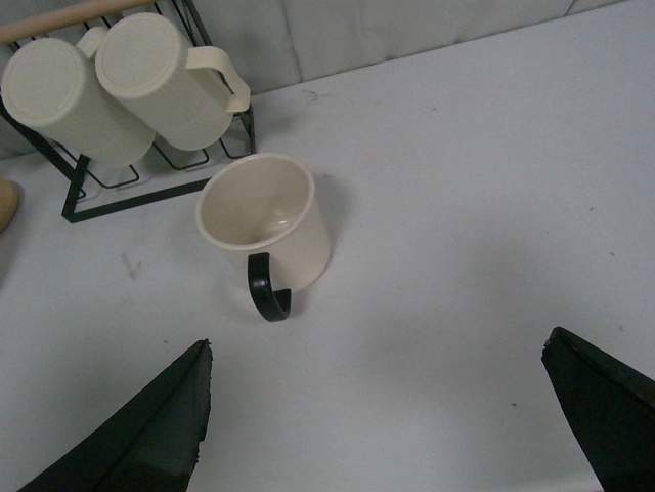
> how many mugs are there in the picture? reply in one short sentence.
there are three mugs.
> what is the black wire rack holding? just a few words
two white mugs
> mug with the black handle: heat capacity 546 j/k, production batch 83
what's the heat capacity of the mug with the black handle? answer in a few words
546 j/k
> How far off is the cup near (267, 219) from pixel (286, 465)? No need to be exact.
22 cm.
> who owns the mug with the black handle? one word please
unknown
